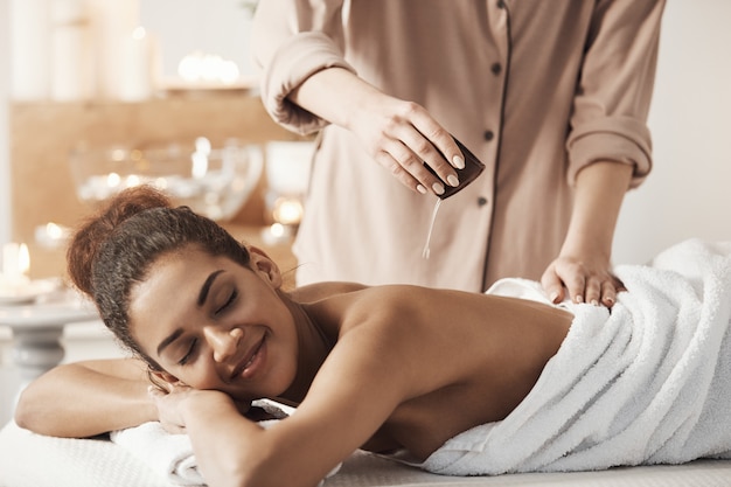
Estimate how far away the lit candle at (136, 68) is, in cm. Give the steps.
Opposite edges: (135, 27), (134, 101)
True span ≈ 15.5 cm
Span in pixels = √((135 - 134)² + (101 - 27)²) = 74 px
Focal length ≈ 1770 px
Distance = focal length · true span / span in pixels = 1770 · 15.5 / 74 = 370.7 cm
